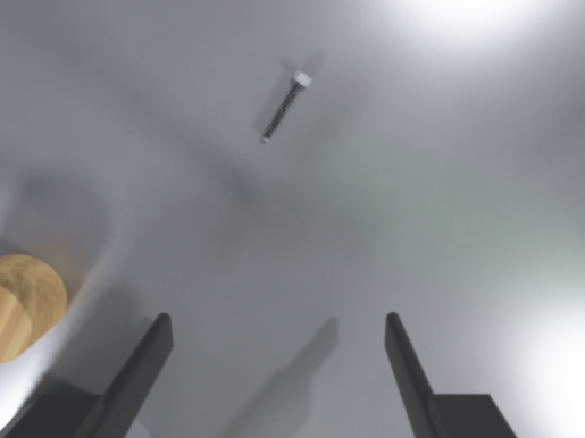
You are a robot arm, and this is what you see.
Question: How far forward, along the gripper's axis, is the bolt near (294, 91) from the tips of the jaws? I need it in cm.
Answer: 4.2 cm

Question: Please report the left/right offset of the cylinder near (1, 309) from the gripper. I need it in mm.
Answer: Left: 117 mm

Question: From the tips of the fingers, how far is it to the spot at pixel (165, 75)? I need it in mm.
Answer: 117 mm

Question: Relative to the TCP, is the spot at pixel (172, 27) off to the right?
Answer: No

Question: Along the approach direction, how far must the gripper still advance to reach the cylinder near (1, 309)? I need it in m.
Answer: 0.016 m

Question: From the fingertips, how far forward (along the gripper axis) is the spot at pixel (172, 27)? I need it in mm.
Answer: 48 mm

